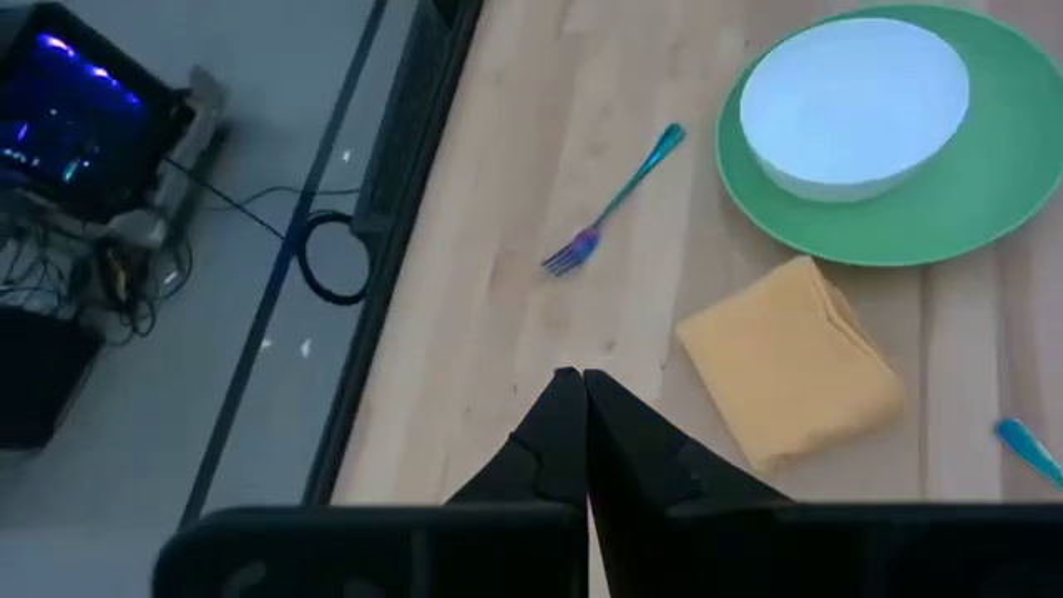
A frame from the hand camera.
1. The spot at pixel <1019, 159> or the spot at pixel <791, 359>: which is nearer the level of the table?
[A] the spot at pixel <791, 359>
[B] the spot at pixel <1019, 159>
[B]
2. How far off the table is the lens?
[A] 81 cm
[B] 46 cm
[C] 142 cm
[B]
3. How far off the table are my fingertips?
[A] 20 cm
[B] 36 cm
[B]
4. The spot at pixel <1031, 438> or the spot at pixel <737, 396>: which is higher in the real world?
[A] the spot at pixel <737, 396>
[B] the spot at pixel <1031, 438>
[A]
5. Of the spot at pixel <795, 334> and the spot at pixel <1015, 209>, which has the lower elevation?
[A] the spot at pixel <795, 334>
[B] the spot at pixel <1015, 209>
[B]
